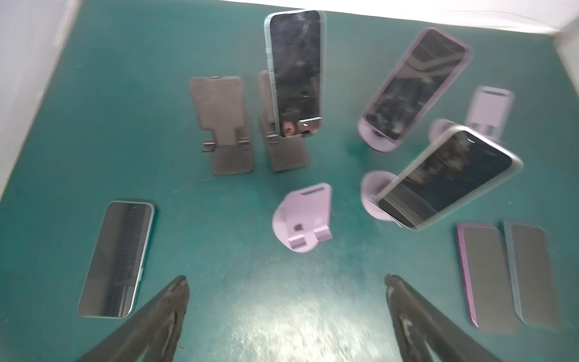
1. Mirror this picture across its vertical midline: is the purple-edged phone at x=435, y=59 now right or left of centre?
left
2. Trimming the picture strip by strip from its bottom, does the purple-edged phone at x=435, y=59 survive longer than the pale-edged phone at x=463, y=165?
yes
